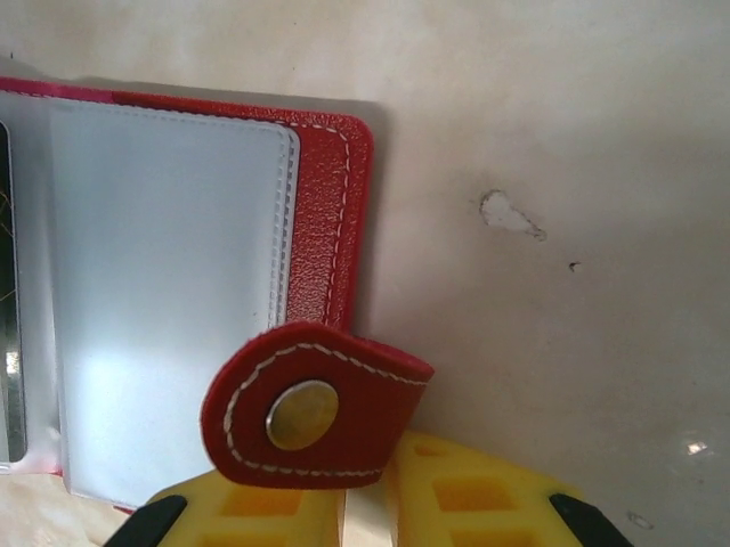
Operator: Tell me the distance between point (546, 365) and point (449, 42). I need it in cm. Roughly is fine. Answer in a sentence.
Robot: A straight line from point (546, 365) to point (449, 42) would be 6 cm long.
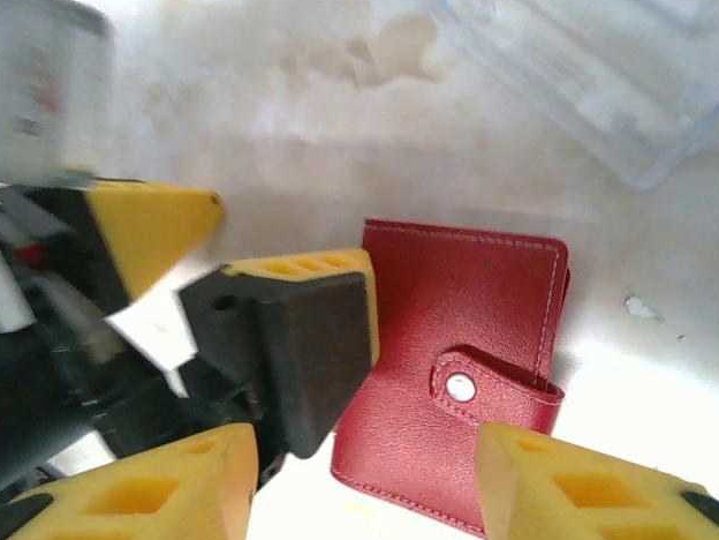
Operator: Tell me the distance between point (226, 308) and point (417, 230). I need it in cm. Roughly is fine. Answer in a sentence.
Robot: A straight line from point (226, 308) to point (417, 230) would be 8 cm long.
